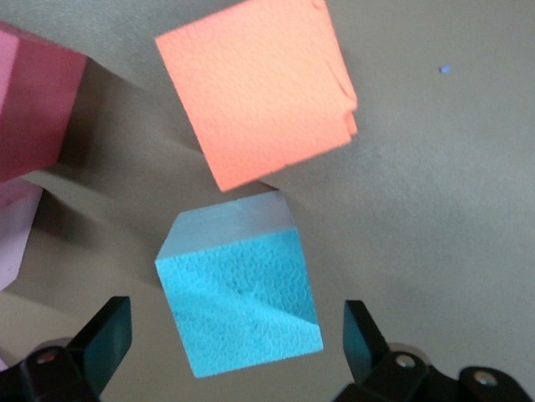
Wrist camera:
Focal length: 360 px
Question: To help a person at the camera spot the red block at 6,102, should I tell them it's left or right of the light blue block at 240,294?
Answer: left

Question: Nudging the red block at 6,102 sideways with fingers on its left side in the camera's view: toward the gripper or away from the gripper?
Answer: toward the gripper

